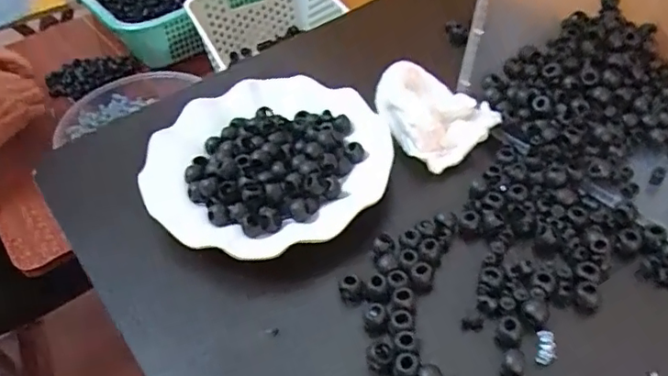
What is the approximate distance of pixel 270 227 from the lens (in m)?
0.376

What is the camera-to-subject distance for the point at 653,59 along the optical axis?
44.7cm

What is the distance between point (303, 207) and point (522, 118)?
18.0 centimetres

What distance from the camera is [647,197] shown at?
394 millimetres

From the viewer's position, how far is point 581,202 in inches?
14.97

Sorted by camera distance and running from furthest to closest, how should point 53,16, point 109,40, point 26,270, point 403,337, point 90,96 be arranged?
point 53,16 → point 109,40 → point 90,96 → point 26,270 → point 403,337

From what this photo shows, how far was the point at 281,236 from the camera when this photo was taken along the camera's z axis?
0.375 m

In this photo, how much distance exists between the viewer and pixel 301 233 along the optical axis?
1.250 feet

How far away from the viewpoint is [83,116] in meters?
0.872

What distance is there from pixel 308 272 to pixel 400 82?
0.165 meters

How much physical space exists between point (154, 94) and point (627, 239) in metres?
0.737

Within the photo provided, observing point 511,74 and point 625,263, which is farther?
point 511,74

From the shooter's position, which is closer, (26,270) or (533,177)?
(533,177)

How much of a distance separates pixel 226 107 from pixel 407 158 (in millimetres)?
152

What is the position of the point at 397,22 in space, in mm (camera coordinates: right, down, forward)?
(77, -199, 677)

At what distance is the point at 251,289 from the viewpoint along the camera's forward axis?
37.0 cm

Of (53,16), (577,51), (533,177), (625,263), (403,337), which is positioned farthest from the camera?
(53,16)

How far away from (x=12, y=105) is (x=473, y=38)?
2.336ft

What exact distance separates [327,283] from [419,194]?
0.099 m

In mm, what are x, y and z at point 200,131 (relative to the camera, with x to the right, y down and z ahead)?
(-106, -45, 448)

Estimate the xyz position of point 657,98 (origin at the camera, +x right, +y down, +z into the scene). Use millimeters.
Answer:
(248, -69, 432)

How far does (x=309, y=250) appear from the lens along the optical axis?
36.4cm

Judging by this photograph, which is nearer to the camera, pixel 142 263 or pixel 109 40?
pixel 142 263
